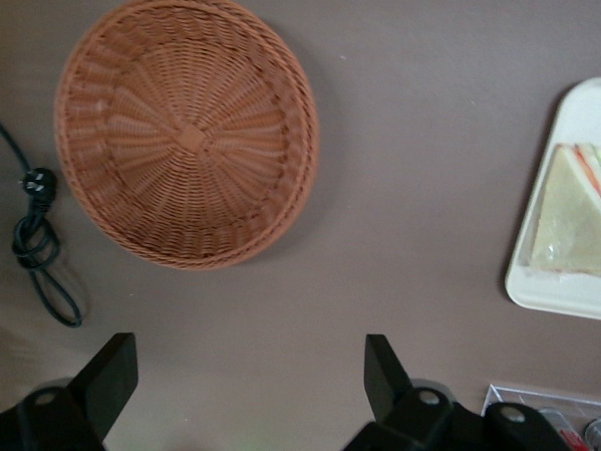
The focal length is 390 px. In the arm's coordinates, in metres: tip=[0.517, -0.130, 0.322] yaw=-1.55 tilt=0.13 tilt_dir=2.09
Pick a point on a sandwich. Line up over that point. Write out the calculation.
Sandwich: pixel (568, 230)
Where the gripper would land: (298, 207)
Error right in the picture ~ 0.308 m
Error up in the picture ~ -0.035 m
Picture right, in the arm's axes = (cos(yaw), sin(yaw)) = (cos(-1.55), sin(-1.55)) = (0.021, -1.000)
Picture up, in the arm's axes = (-sin(yaw), cos(yaw)) = (1.000, 0.021)
Move = error right * picture right + error up * picture up = 0.308 * (0.021, -1.000) + (-0.035) * (1.000, 0.021) = (-0.029, -0.309) m
Target = tip + move = (0.517, -0.130) + (-0.029, -0.309) = (0.488, -0.439) m
Distance to move = sqrt((-0.029)**2 + (-0.309)**2) = 0.310 m
Lined up to begin with (within 0.02 m)? 0.310 >= 0.02, so no
